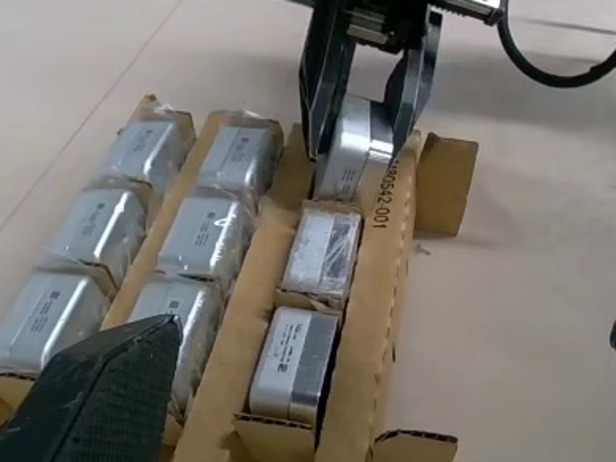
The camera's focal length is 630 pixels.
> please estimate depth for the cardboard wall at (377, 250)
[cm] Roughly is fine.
25 cm
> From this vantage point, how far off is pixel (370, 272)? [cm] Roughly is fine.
24 cm
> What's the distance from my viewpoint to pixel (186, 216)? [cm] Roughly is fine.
25 cm
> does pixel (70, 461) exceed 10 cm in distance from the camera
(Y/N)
N
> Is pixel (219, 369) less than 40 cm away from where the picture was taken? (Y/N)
Y
